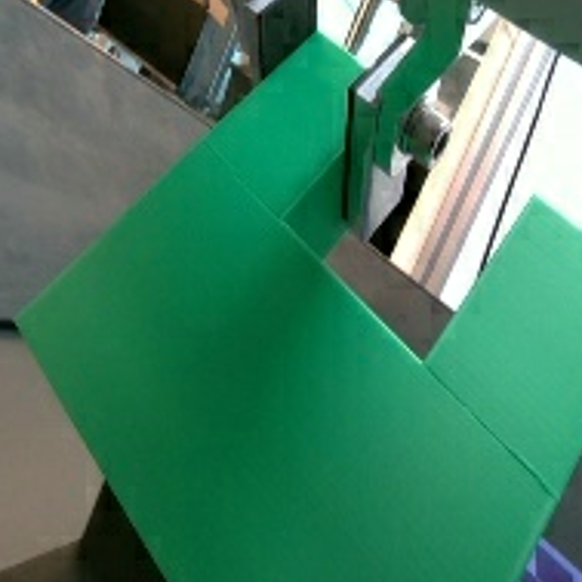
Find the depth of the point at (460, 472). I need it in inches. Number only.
3.6
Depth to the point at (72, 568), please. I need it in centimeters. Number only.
21.1
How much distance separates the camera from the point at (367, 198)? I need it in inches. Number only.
5.1
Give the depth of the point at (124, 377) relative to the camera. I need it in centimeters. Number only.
10.0
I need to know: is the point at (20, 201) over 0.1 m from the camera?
yes
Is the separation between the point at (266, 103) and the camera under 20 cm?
yes
